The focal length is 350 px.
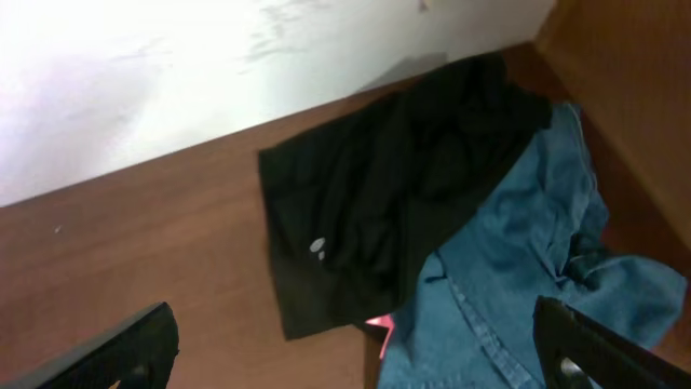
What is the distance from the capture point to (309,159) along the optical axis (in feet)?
1.61

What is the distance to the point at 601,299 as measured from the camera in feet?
1.21

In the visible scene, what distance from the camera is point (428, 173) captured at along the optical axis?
38.8 centimetres

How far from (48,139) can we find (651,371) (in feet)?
1.91

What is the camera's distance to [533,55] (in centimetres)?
58.5

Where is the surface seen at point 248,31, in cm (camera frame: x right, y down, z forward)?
(-10.8, -18.7, 40.3)

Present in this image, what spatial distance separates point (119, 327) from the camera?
0.08 meters

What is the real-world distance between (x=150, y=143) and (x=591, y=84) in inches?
26.15

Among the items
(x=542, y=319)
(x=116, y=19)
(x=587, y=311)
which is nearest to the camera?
(x=542, y=319)

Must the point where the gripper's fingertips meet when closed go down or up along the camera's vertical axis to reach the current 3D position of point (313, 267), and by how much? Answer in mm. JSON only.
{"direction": "down", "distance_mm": 47}

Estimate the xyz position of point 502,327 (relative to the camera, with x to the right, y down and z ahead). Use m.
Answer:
(0.165, 0.138, 0.358)

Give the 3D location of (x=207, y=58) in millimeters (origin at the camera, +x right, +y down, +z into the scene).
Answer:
(-161, -161, 417)

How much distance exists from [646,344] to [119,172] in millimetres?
707

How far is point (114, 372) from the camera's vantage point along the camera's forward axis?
71 mm

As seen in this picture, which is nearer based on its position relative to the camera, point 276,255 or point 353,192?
point 353,192

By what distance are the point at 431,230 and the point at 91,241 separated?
467 millimetres

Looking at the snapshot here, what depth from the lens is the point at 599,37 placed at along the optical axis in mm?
490

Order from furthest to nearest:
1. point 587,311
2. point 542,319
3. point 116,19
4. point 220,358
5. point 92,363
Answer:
point 220,358, point 587,311, point 116,19, point 542,319, point 92,363

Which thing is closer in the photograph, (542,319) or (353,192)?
(542,319)

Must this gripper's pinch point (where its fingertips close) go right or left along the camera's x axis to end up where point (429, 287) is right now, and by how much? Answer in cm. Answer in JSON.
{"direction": "right", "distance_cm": 8.9}

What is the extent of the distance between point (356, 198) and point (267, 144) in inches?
8.24

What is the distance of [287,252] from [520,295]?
27.7cm

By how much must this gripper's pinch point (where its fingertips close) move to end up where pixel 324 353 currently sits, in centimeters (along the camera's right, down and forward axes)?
(-2.1, 15.8, 32.6)

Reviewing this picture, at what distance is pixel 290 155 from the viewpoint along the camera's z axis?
504mm

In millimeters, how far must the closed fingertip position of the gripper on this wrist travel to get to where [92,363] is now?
55

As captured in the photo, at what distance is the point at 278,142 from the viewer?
540 mm

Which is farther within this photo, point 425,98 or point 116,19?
point 425,98
